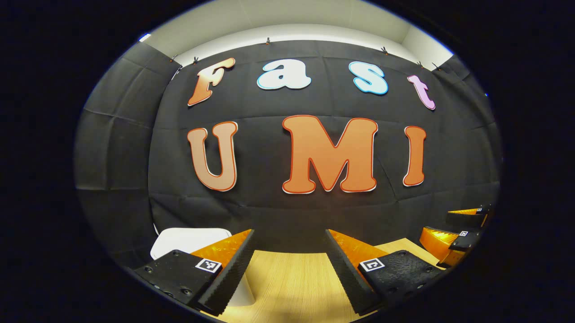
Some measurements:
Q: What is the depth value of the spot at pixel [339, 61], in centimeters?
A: 53 cm
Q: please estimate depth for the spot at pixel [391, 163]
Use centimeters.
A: 53 cm
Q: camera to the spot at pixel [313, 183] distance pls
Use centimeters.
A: 57 cm
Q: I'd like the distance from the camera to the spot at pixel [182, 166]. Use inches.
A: 25 in
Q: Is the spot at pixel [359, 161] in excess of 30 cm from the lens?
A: yes
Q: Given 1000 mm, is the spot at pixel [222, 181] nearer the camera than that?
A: yes
